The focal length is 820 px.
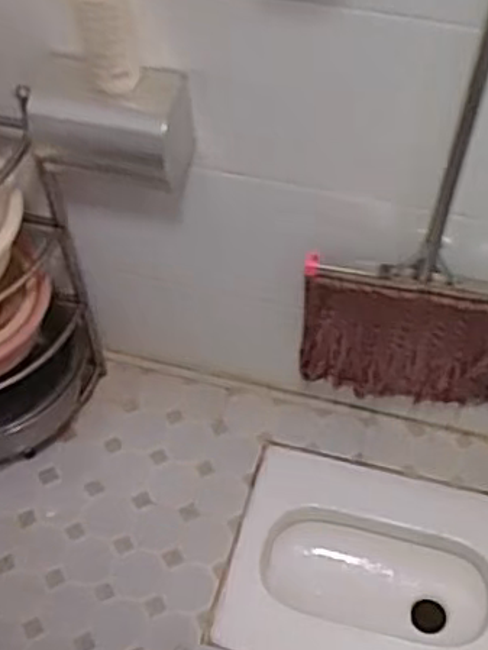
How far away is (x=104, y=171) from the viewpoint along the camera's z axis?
126.4 centimetres

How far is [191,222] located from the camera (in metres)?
1.506

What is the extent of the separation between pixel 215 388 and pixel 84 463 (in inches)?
12.84

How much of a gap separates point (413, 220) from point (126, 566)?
0.832 metres

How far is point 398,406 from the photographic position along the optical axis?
1.716m

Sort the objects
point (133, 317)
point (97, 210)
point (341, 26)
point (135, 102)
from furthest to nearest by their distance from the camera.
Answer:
point (133, 317)
point (97, 210)
point (135, 102)
point (341, 26)

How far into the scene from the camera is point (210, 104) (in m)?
1.277

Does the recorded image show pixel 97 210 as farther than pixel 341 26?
Yes

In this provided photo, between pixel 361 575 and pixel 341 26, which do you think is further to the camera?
pixel 361 575

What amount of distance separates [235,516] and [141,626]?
0.276m

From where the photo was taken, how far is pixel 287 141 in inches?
50.81

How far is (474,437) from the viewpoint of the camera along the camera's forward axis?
1.687 m

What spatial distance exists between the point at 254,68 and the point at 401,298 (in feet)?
1.395

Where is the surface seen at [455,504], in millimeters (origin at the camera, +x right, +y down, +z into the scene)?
(427, 362, 1620)

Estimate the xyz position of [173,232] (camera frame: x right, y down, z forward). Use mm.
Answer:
(-130, -168, 1553)

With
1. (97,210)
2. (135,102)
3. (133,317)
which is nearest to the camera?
(135,102)

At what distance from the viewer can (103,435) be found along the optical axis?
5.677 ft

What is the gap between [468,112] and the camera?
3.819 feet

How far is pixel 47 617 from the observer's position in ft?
4.885

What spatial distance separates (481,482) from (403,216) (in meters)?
0.624

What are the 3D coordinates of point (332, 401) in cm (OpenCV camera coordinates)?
(18.8, 16.4, 173.6)

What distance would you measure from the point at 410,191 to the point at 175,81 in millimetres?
387

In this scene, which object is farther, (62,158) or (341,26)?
(62,158)
